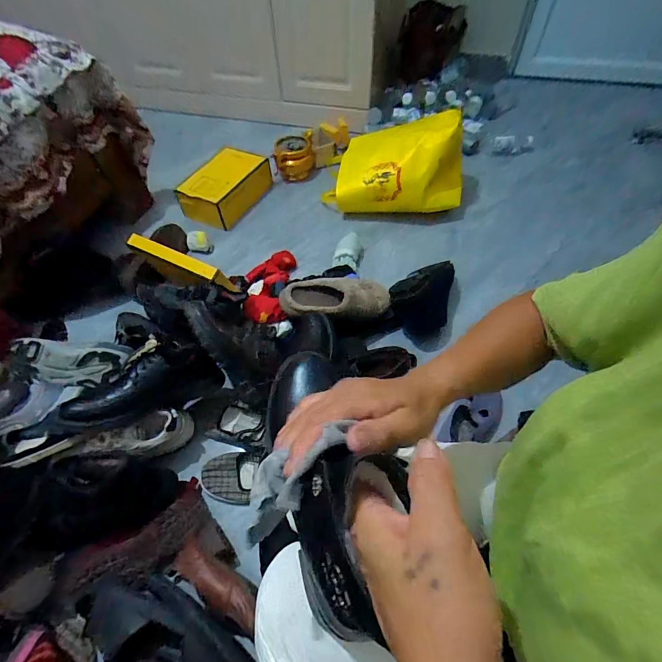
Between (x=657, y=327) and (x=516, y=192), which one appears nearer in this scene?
(x=657, y=327)

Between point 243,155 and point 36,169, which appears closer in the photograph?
point 36,169

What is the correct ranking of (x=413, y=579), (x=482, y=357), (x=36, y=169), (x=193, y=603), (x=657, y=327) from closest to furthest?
1. (x=413, y=579)
2. (x=657, y=327)
3. (x=482, y=357)
4. (x=193, y=603)
5. (x=36, y=169)

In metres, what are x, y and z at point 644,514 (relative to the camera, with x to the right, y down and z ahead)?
(0.181, 0.106, 0.209)

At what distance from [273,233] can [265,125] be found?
2.737 ft

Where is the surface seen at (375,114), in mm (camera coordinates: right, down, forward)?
(167, -806, 1344)

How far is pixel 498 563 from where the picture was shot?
31.1cm

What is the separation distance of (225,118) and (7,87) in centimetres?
99.2

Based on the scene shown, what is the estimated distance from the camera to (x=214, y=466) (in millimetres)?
732

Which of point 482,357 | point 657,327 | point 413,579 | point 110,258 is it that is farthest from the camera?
point 110,258

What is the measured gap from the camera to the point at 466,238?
109.9cm

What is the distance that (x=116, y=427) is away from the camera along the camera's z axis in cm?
66.2

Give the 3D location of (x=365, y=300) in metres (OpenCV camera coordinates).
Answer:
(0.078, -0.069, 0.831)

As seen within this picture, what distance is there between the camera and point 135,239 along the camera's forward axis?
0.892 m

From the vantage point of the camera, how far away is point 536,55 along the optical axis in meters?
1.567

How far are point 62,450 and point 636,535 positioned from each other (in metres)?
0.783

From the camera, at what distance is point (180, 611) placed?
557 millimetres

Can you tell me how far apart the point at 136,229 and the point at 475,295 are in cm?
114.2

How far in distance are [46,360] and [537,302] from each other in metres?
0.914

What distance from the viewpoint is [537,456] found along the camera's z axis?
11.05 inches

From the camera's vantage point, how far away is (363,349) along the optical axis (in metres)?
0.877

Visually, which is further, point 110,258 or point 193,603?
point 110,258

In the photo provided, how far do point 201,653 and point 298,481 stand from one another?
50.4 centimetres
